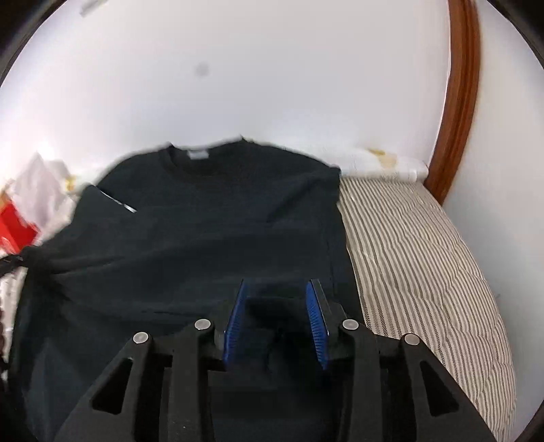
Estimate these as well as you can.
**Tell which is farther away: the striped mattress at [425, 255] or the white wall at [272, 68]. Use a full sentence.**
Of the striped mattress at [425, 255] and the white wall at [272, 68], the more distant from the viewpoint is the white wall.

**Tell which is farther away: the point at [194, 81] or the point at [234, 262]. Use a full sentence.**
Of the point at [194, 81] and the point at [234, 262], the more distant from the viewpoint is the point at [194, 81].

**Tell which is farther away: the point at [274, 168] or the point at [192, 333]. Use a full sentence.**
Of the point at [274, 168] and the point at [192, 333], the more distant from the viewpoint is the point at [274, 168].

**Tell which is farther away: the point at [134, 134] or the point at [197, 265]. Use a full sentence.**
Of the point at [134, 134] and the point at [197, 265], the more distant from the viewpoint is the point at [134, 134].

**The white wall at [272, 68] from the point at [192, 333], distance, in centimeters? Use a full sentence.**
Going straight from the white wall at [272, 68] to the point at [192, 333] covers 38.7cm.

